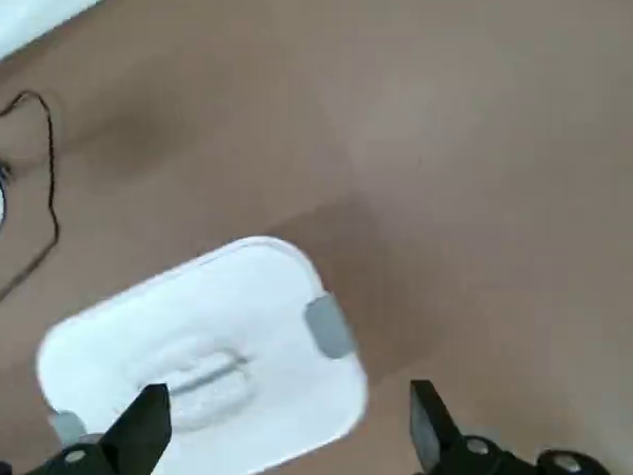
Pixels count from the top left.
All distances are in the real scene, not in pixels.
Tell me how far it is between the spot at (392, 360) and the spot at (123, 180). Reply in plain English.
Best guess: 44.6 cm.
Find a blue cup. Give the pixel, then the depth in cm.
I can't tell, because I don't see any blue cup.
